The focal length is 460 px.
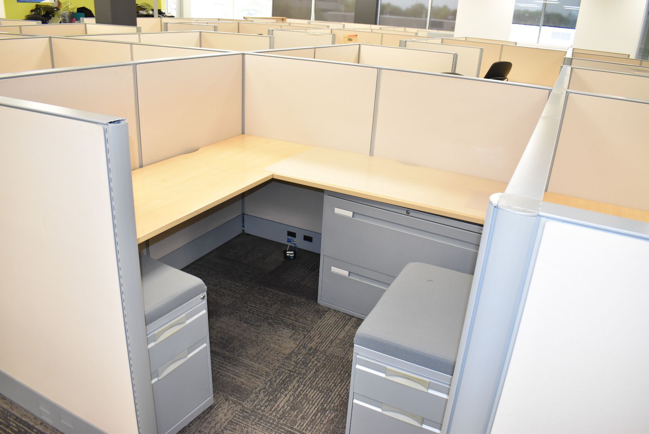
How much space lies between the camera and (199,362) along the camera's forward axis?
1.56m

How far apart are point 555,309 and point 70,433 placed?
5.22 feet

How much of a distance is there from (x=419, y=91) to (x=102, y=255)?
5.35 ft

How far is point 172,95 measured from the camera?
213 cm

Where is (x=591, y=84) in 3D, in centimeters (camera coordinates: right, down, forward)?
(174, -87, 301)

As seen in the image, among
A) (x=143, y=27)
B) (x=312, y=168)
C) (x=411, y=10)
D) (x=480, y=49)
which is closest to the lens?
(x=312, y=168)

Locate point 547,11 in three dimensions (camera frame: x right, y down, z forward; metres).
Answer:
(4.20, -3.86, 8.69)

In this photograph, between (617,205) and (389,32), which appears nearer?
(617,205)

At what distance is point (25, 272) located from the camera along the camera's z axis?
132 cm

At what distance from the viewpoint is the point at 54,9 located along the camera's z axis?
8.67m

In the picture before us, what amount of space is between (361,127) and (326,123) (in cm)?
20

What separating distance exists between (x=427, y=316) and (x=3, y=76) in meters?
1.49

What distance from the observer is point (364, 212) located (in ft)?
6.73

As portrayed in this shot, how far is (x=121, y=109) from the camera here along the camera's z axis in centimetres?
188

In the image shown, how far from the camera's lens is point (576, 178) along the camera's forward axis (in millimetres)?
2008

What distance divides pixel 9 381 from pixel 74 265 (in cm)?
77

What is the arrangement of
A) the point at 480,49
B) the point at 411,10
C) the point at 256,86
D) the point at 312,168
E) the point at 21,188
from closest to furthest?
the point at 21,188, the point at 312,168, the point at 256,86, the point at 480,49, the point at 411,10

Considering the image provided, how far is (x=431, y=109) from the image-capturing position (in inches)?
87.2

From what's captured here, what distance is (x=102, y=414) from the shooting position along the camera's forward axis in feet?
4.59

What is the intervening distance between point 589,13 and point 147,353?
9486mm

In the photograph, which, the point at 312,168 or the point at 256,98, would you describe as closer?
the point at 312,168

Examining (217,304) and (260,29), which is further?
(260,29)

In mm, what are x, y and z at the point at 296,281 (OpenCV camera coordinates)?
(-156, 360, 2576)
